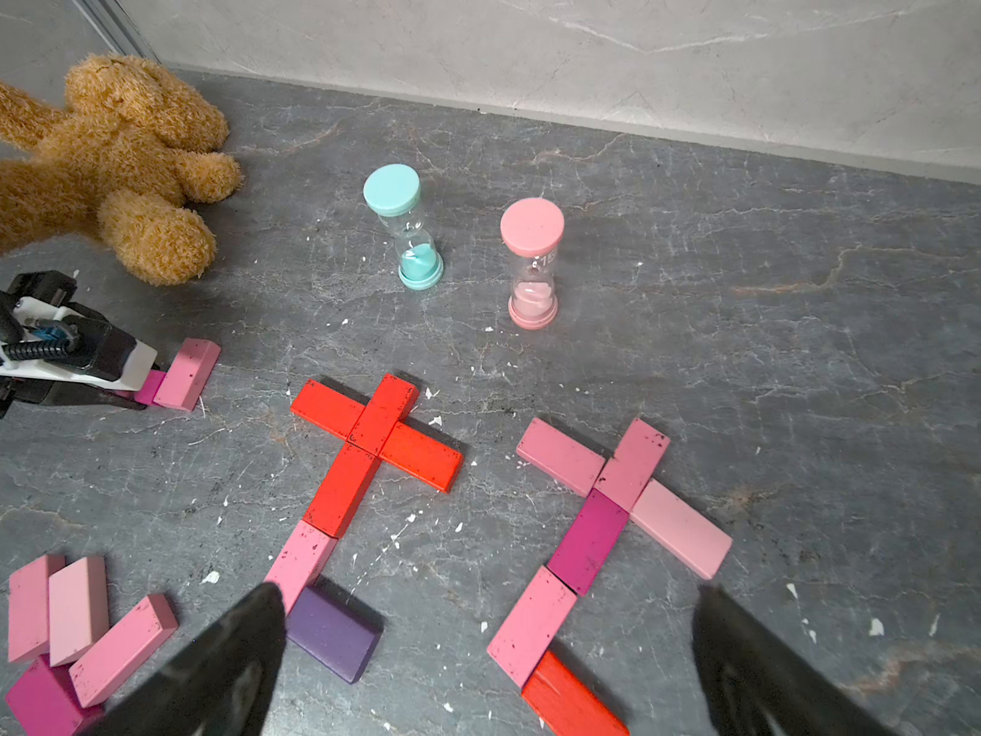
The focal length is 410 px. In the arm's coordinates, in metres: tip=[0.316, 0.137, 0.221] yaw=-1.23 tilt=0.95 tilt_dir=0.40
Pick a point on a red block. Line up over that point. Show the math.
Red block: at (570, 701)
Going straight down, the gripper lands at: (522, 601)
Error right in the image ≈ 0.027 m
Error up in the image ≈ -0.049 m
Image right, in the arm's axes = (cos(yaw), sin(yaw)) = (cos(-1.23), sin(-1.23)) = (0.334, -0.942)
Image up, in the arm's axes = (-sin(yaw), cos(yaw)) = (0.942, 0.334)
Move = error right * image right + error up * image up = 0.027 * (0.334, -0.942) + (-0.049) * (0.942, 0.334) = (-0.037, -0.042) m
Goal = tip + move = (0.316, 0.137) + (-0.037, -0.042) = (0.279, 0.095) m
Distance to move = sqrt((-0.037)^2 + (-0.042)^2) = 0.056 m
Lined up before the move (within 0.02 m)? 0.056 >= 0.02, so no
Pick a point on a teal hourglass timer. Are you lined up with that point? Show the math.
Teal hourglass timer: at (407, 230)
Going straight down, the gripper lands at: (522, 601)
Error right in the image ≈ -0.086 m
Error up in the image ≈ 0.250 m
Image right, in the arm's axes = (cos(yaw), sin(yaw)) = (cos(-1.23), sin(-1.23)) = (0.334, -0.942)
Image up, in the arm's axes = (-sin(yaw), cos(yaw)) = (0.942, 0.334)
Move = error right * image right + error up * image up = -0.086 * (0.334, -0.942) + 0.250 * (0.942, 0.334) = (0.207, 0.165) m
Goal = tip + move = (0.316, 0.137) + (0.207, 0.165) = (0.523, 0.302) m
Distance to move = sqrt(0.207^2 + 0.165^2) = 0.265 m
Lined up (within 0.02 m)? 0.265 >= 0.02, so no
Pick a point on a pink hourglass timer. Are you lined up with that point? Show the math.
Pink hourglass timer: at (532, 261)
Going straight down, the gripper lands at: (522, 601)
Error right in the image ≈ 0.014 m
Error up in the image ≈ 0.199 m
Image right, in the arm's axes = (cos(yaw), sin(yaw)) = (cos(-1.23), sin(-1.23)) = (0.334, -0.942)
Image up, in the arm's axes = (-sin(yaw), cos(yaw)) = (0.942, 0.334)
Move = error right * image right + error up * image up = 0.014 * (0.334, -0.942) + 0.199 * (0.942, 0.334) = (0.192, 0.053) m
Goal = tip + move = (0.316, 0.137) + (0.192, 0.053) = (0.508, 0.190) m
Distance to move = sqrt(0.192^2 + 0.053^2) = 0.199 m
Lined up (within 0.02 m)? 0.199 >= 0.02, so no
